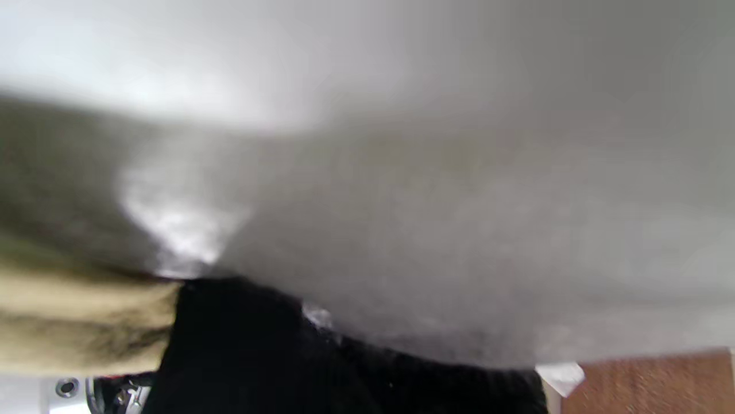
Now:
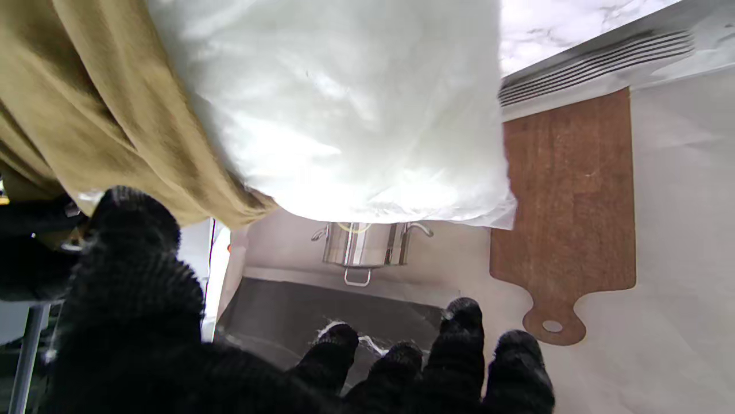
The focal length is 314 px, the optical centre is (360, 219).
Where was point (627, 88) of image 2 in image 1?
[726, 349]
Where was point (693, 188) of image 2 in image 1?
out of view
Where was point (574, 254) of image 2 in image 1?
out of view
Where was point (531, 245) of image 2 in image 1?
out of view
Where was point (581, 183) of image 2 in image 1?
out of view
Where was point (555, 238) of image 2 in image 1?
out of view
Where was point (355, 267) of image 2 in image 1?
out of view
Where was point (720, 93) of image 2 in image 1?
out of view
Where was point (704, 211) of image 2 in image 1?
out of view
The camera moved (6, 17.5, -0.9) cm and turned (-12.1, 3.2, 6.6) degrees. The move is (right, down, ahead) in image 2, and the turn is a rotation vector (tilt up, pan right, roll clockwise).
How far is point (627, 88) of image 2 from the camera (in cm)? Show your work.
In image 1: (726, 349)
Lens distortion: too large to triangulate
Depth ≈ 36.8 cm
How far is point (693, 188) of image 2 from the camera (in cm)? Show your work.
In image 1: out of view, so can't triangulate
Depth ≈ 31.2 cm
